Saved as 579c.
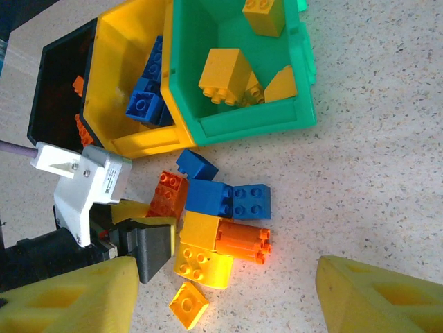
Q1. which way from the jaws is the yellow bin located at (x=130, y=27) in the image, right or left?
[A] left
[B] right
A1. A

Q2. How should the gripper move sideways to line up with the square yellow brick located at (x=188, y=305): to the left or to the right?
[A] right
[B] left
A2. B

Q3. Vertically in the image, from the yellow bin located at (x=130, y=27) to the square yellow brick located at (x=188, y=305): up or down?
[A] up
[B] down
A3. B

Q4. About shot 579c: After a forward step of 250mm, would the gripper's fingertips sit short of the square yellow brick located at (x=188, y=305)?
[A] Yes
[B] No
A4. B

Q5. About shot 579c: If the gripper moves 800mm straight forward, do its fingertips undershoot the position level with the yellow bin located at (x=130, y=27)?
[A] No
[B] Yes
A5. A

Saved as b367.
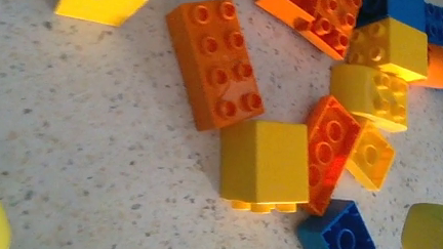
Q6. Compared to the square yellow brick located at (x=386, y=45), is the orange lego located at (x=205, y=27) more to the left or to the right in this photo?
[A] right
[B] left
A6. B

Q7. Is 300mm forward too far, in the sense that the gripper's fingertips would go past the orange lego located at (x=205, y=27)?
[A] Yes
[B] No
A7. A

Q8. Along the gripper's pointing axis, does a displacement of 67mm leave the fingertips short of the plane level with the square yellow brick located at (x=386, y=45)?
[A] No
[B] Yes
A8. B

